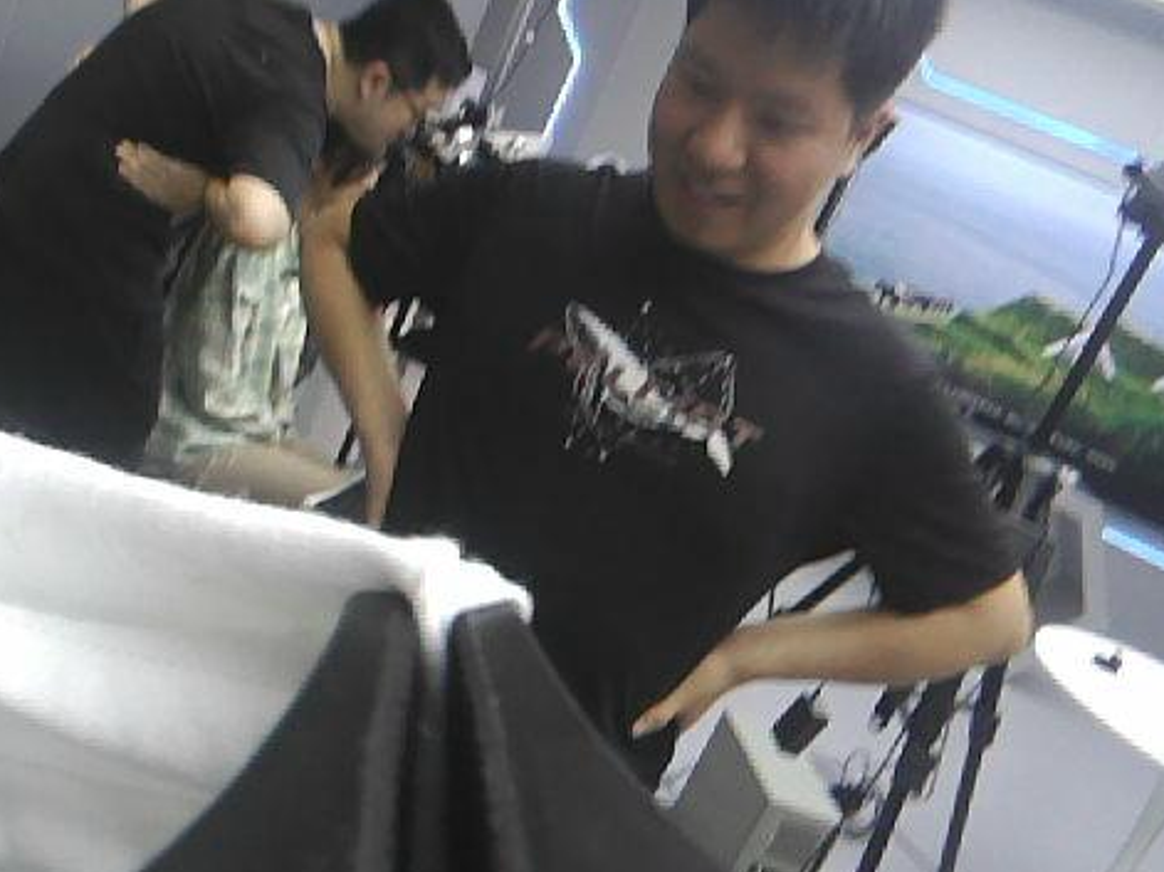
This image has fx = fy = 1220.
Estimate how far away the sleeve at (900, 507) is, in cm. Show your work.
Physical span ≈ 10.4 cm
Endpoints: (850, 533), (974, 471)
Span in pixels = sqrt((974 - 850)^2 + (533 - 471)^2) = 139 px
Distance from the camera = focal length * physical span / span in pixels = 1220 * 10.4 / 139 = 91.3 cm
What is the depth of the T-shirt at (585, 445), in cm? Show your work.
Physical span ≈ 39.4 cm
Endpoints: (436, 530), (858, 292)
Span in pixels = sqrt((858 - 436)^2 + (530 - 292)^2) = 484 px
Distance from the camera = focal length * physical span / span in pixels = 1220 * 39.4 / 484 = 99.3 cm
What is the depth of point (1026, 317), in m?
4.47
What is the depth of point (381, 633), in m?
0.11
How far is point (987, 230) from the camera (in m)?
4.49
